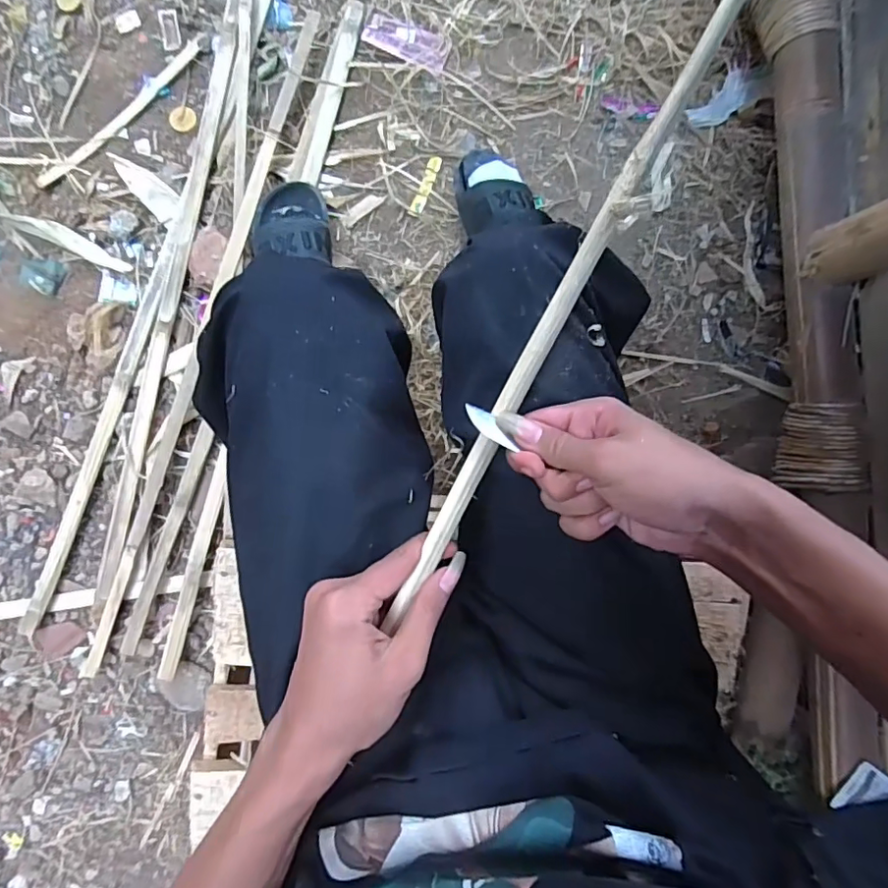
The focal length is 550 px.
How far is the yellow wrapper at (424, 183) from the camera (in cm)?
81.7
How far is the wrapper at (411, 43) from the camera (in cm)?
80.4
